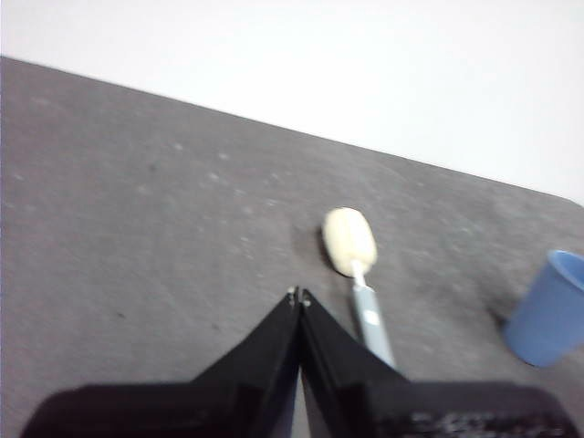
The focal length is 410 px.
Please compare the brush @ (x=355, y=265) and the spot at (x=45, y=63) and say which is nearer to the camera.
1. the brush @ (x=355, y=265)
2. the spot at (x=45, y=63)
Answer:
1
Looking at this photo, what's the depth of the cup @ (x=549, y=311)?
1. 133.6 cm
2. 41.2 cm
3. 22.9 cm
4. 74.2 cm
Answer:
2
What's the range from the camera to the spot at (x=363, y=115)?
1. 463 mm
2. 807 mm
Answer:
2
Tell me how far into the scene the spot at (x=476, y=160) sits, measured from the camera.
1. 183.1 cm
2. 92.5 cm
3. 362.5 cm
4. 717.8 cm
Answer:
2
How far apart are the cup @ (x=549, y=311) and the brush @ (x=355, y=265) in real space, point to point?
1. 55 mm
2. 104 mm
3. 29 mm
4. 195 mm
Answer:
4
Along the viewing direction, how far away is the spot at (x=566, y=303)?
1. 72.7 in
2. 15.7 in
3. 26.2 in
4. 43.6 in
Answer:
2
